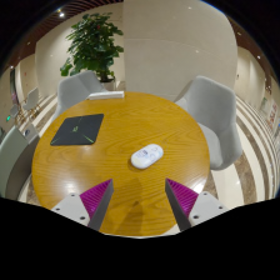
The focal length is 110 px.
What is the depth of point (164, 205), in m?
0.23
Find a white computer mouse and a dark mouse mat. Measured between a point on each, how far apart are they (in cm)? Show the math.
White computer mouse: pixel (147, 155), depth ≈ 31.3 cm
Dark mouse mat: pixel (76, 129), depth ≈ 43.3 cm
Difference across the image ≈ 32.1 cm
Depth difference = 43.3 − 31.3 = 12.0 cm
Distance = √(difference across the image² + depth difference²) = √(32.1² + 12.0²) = 34.3 cm
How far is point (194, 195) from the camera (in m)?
0.10
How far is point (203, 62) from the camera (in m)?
0.79
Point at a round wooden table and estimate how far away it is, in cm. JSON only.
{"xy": [112, 175], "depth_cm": 29.4}
